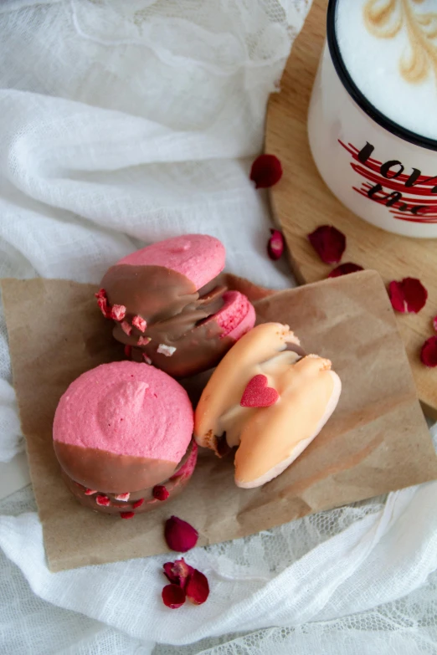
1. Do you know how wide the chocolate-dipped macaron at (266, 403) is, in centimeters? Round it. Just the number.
5
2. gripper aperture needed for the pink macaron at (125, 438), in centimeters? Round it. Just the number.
5
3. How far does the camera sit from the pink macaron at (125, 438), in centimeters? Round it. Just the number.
30
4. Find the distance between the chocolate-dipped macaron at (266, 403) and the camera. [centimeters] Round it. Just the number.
31
